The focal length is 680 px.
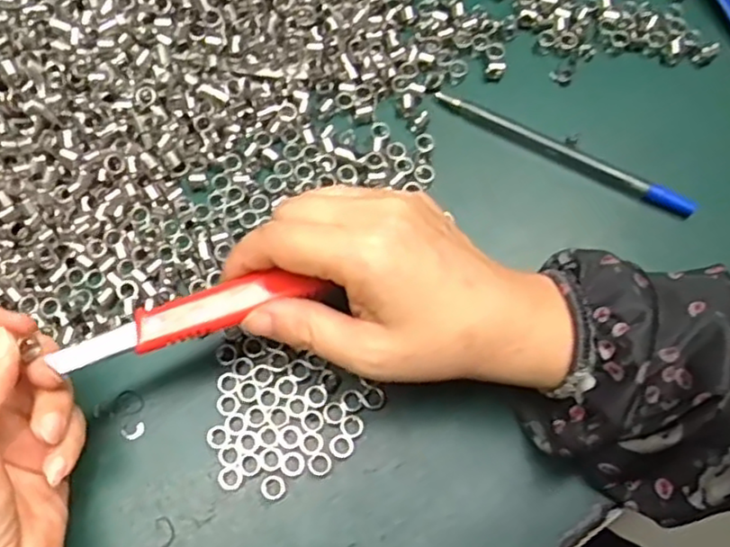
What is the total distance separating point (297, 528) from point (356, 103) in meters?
0.22

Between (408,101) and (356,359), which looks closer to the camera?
(356,359)

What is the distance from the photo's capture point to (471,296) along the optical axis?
0.26m

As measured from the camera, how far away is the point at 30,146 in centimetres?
32.6

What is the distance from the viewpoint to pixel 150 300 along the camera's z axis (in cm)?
32.7

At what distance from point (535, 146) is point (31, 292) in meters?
0.27

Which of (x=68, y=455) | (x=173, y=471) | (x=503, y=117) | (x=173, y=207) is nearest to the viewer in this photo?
(x=68, y=455)

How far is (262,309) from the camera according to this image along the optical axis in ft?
0.88

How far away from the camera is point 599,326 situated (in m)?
0.27

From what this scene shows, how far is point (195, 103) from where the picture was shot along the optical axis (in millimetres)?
357

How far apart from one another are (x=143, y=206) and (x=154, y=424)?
0.11m

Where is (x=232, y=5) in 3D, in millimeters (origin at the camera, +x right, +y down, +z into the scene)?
(-71, -143, 358)

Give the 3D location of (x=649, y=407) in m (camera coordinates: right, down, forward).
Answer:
(0.110, 0.053, 0.283)

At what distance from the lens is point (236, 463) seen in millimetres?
304

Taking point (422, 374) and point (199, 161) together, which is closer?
point (422, 374)

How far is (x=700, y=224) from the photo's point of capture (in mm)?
370

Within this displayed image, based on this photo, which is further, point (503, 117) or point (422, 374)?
point (503, 117)

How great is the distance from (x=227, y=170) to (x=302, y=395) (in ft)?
0.42

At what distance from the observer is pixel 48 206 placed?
1.085ft

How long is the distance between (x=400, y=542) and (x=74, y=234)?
0.711 feet

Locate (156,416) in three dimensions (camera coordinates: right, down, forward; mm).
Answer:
(-100, 69, 315)

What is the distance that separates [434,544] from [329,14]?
280 mm

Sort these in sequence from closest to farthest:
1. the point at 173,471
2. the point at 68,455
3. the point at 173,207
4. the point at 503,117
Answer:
the point at 68,455 → the point at 173,471 → the point at 173,207 → the point at 503,117
